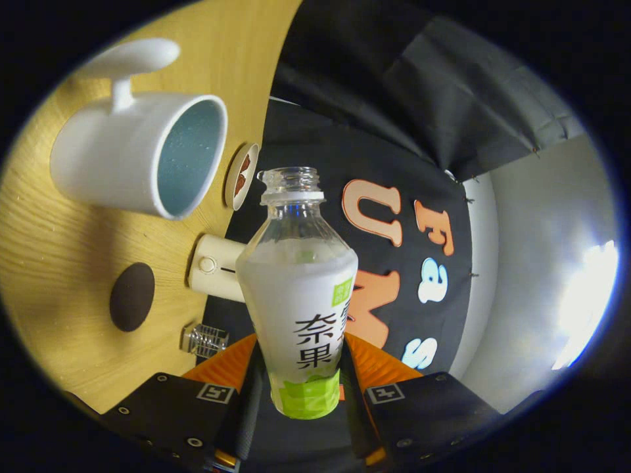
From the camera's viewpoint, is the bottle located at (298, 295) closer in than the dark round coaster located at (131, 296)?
Yes.
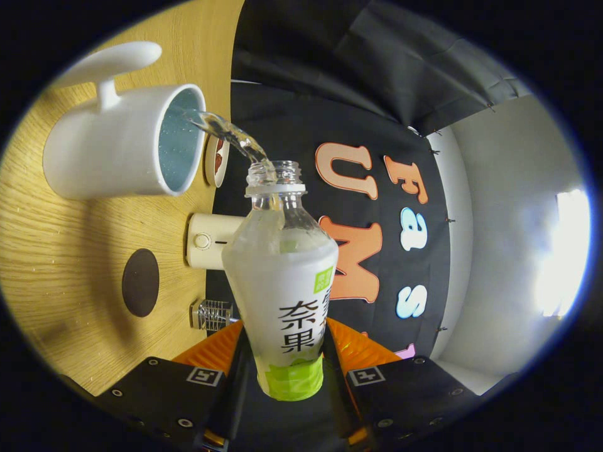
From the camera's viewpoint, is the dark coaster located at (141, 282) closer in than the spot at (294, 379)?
No.
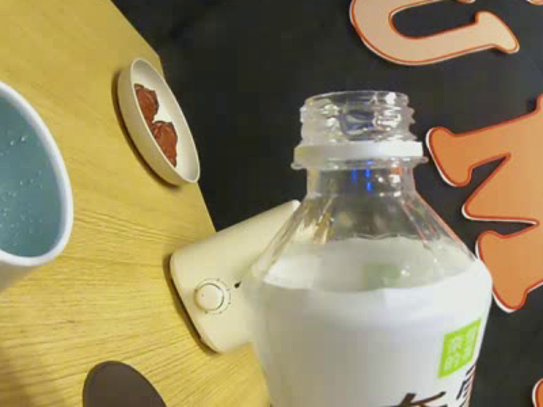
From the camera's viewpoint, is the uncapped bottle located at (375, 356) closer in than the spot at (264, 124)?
Yes.
